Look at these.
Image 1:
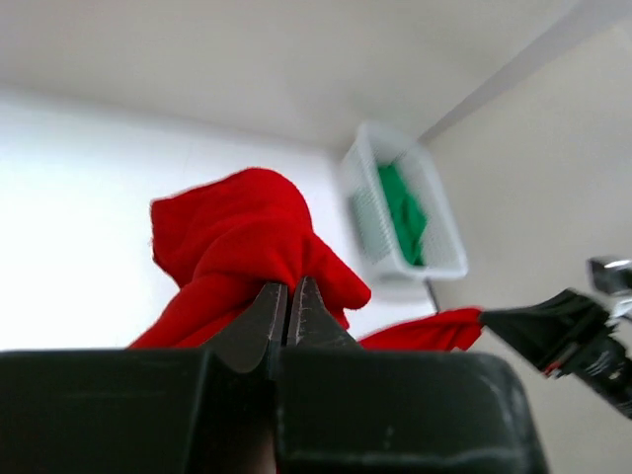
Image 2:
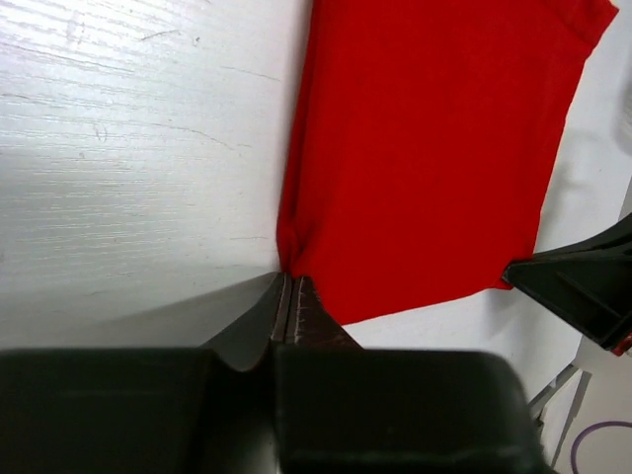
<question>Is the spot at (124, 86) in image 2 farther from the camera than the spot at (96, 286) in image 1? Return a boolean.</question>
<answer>false</answer>
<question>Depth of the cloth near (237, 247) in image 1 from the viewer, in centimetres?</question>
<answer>13.3 cm</answer>
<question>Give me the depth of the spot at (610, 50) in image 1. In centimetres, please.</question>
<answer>69.1 cm</answer>
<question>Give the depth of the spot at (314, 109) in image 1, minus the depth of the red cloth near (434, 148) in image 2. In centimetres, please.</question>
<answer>55.1 cm</answer>
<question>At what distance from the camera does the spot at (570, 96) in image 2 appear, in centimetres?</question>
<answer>28.4 cm</answer>
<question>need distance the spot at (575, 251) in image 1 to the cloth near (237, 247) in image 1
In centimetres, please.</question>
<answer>80.2 cm</answer>
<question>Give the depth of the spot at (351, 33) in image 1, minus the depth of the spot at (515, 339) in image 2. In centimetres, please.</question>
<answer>20.6 cm</answer>
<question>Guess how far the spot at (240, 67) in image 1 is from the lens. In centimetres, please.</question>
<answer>58.3 cm</answer>
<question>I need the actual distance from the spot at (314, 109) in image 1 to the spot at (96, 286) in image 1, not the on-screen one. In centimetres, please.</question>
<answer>49.6 cm</answer>
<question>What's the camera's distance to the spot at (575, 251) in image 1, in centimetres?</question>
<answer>73.2 cm</answer>
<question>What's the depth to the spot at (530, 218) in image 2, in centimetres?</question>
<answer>29.4 cm</answer>
